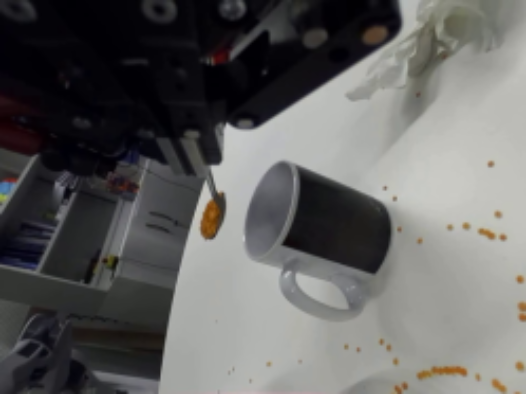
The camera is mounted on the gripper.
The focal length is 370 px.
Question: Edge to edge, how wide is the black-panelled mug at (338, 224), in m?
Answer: The black-panelled mug at (338, 224): about 0.123 metres.

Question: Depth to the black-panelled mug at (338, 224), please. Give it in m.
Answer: 0.286 metres from the camera.

